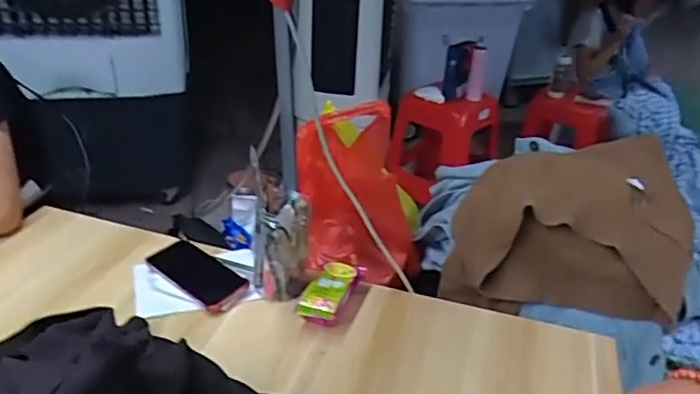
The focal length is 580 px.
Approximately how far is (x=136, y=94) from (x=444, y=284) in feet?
4.735

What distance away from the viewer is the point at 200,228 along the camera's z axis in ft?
3.739

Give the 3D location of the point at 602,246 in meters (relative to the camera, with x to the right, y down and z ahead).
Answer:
(0.388, 0.076, 0.892)

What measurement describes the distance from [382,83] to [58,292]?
1.757m

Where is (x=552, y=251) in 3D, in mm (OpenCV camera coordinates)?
(316, 85, 908)

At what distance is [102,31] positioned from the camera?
188.9 cm

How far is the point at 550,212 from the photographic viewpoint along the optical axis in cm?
88.8

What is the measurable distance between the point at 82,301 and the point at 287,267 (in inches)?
11.40

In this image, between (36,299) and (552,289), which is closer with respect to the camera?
(36,299)

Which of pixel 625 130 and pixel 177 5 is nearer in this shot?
pixel 177 5

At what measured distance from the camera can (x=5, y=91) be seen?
1.081 metres

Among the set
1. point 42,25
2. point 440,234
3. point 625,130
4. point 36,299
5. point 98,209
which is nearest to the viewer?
point 36,299

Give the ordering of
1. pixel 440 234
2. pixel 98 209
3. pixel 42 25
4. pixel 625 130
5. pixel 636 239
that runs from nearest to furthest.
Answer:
pixel 636 239
pixel 440 234
pixel 42 25
pixel 98 209
pixel 625 130

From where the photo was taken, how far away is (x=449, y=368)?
815 mm

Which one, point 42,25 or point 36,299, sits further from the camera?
point 42,25

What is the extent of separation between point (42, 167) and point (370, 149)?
2.531 ft

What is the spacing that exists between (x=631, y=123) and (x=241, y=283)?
235.9cm

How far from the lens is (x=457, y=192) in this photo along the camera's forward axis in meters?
1.172

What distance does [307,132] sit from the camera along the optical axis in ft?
3.339

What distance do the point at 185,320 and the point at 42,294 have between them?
0.200 m

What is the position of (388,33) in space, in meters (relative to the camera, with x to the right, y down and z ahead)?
(0.154, -0.656, 2.350)

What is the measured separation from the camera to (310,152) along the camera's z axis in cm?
100.5

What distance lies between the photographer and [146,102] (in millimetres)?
2078
